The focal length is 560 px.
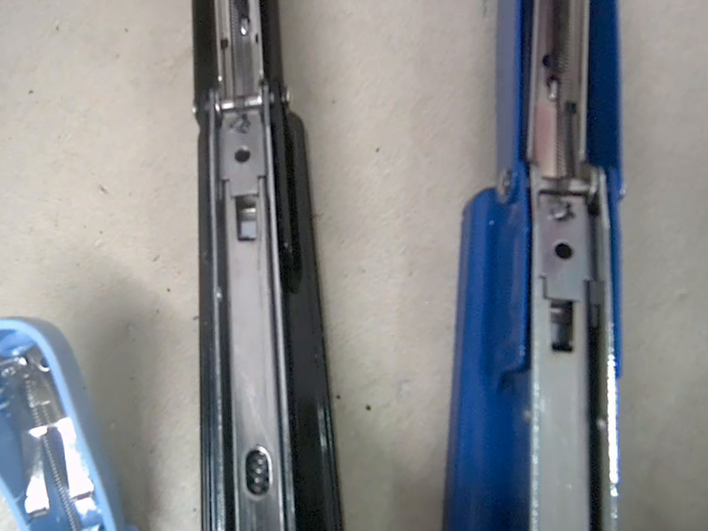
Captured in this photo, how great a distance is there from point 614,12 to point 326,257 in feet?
0.29

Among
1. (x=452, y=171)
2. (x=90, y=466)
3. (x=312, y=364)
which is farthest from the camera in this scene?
(x=452, y=171)

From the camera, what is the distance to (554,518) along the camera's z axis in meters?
0.12

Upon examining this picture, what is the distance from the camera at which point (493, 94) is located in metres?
0.17

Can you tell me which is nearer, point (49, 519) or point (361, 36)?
point (49, 519)

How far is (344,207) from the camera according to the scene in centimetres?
16.3

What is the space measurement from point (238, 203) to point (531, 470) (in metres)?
0.08

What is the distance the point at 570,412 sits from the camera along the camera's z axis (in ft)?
0.41

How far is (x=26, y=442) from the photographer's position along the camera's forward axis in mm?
122

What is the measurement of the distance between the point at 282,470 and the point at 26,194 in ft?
0.38

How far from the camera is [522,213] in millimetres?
134

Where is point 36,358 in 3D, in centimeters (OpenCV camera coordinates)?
(-7.3, 2.0, 11.7)

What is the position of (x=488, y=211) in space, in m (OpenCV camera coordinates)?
(0.033, -0.013, 0.155)

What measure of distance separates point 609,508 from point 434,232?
73 mm

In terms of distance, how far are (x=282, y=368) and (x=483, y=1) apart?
123 millimetres

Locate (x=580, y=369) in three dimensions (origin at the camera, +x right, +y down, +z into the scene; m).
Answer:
(0.046, 0.021, 0.128)

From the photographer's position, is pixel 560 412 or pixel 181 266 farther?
pixel 181 266

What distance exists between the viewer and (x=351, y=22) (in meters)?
0.18

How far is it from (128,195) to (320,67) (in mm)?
69

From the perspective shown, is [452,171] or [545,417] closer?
[545,417]

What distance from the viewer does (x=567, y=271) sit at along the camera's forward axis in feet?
0.43

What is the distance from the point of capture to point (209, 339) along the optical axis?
0.435ft

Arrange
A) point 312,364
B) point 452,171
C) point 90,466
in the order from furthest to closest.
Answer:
point 452,171 > point 312,364 > point 90,466
